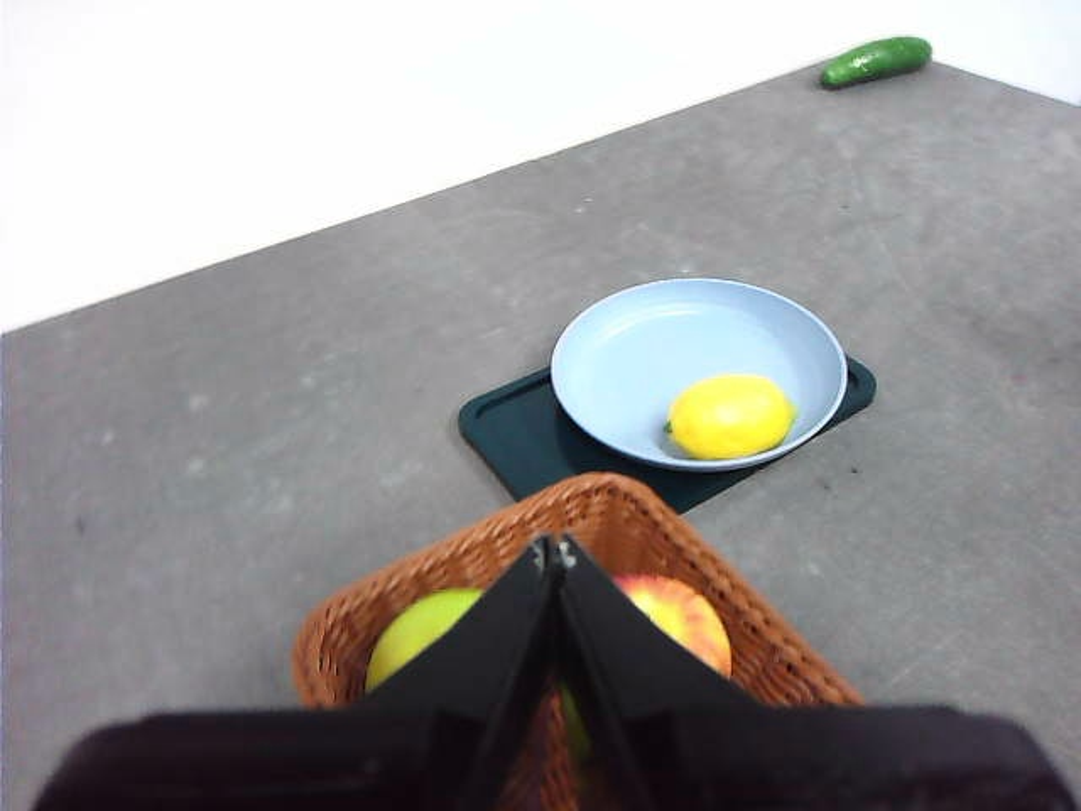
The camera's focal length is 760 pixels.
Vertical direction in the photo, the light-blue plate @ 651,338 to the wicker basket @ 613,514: down.
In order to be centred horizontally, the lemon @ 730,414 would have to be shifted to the left.
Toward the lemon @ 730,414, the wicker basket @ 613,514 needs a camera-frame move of 7.4 cm to the right, 5.4 cm up and 4.4 cm forward.
